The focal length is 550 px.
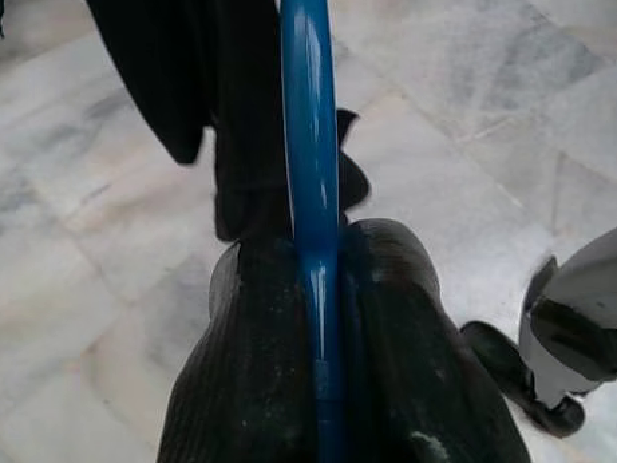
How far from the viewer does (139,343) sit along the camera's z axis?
31.85 inches

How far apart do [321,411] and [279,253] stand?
2.4cm

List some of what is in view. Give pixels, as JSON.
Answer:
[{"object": "blue hanger bar", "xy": [307, 242]}]

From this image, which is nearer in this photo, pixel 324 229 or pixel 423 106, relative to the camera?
pixel 324 229

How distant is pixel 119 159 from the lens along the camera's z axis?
2.986 ft

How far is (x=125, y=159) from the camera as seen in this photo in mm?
910

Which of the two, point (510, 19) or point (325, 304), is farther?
point (510, 19)

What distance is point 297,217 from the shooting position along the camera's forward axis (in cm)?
9.2

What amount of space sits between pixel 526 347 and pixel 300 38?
17.36 inches

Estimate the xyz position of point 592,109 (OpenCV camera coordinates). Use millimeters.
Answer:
(471, -204, 924)

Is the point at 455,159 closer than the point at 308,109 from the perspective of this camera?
No

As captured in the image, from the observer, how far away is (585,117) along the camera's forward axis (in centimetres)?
91.8

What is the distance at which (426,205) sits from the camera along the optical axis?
2.839 ft

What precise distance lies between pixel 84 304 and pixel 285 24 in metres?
0.833

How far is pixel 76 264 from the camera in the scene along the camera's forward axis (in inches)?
33.54

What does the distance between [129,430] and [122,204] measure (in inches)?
13.96

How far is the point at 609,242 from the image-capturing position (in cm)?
34.2

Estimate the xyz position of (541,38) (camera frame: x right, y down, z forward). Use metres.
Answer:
(0.412, -0.343, 0.978)
